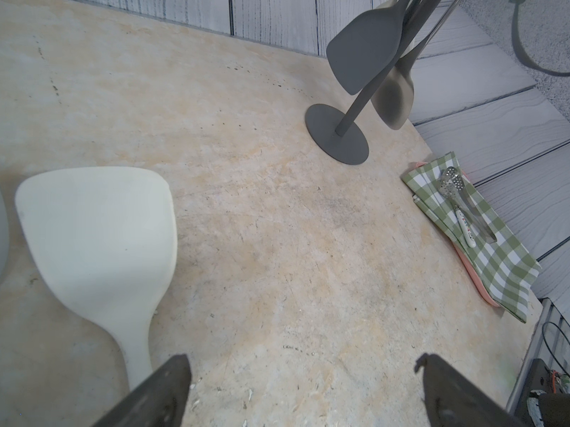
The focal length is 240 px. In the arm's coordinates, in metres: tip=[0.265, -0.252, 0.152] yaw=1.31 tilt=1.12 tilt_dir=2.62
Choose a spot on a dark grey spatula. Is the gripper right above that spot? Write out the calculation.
Dark grey spatula: at (362, 49)
Going straight down, the gripper lands at: (222, 380)
Offset right in the picture ≈ 0.090 m
Offset up in the picture ≈ 0.340 m
Picture right, in the arm's axes = (cos(yaw), sin(yaw)) = (cos(1.31), sin(1.31)) = (0.258, 0.966)
Picture up, in the arm's axes = (-sin(yaw), cos(yaw)) = (-0.966, 0.258)
Move = offset right × picture right + offset up × picture up = 0.090 × (0.258, 0.966) + 0.340 × (-0.966, 0.258) = (-0.305, 0.175) m
New position = tip + move = (0.265, -0.252) + (-0.305, 0.175) = (-0.040, -0.077) m
Distance to move = √((-0.305)² + 0.175²) = 0.352 m
Lined up (within 0.02 m)? 0.352 ≥ 0.02, so no
